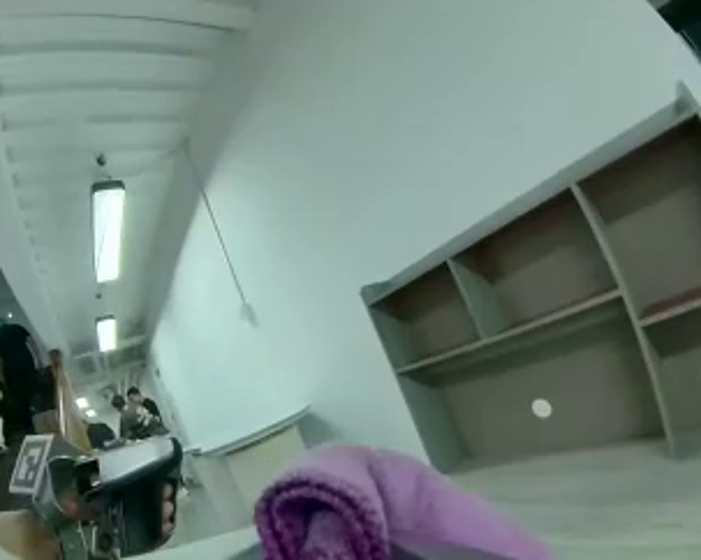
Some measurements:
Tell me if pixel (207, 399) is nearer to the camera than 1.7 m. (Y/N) N
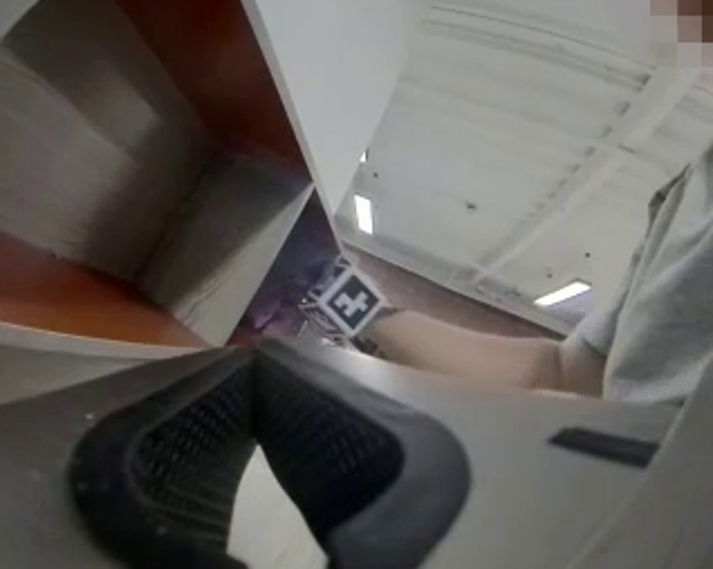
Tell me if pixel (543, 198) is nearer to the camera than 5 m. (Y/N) Y
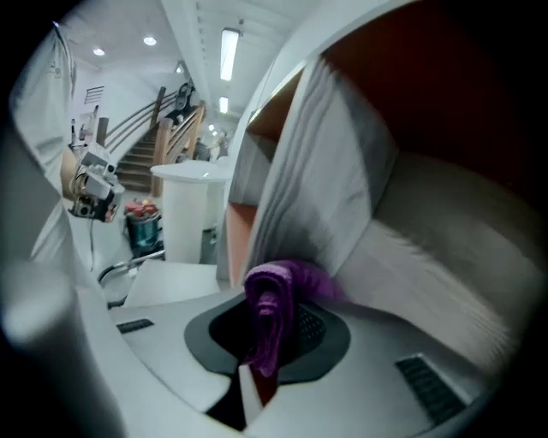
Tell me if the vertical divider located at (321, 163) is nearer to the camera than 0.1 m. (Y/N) Y
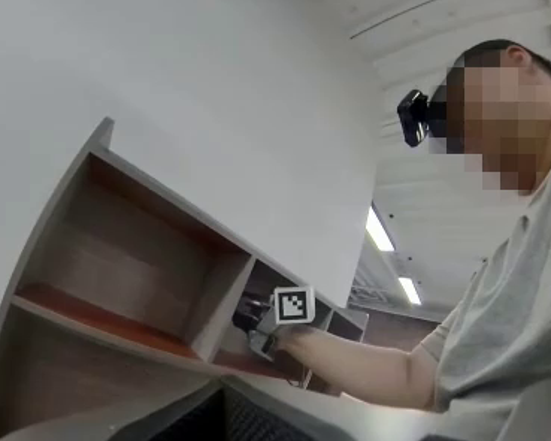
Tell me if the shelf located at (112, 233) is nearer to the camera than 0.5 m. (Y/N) Y
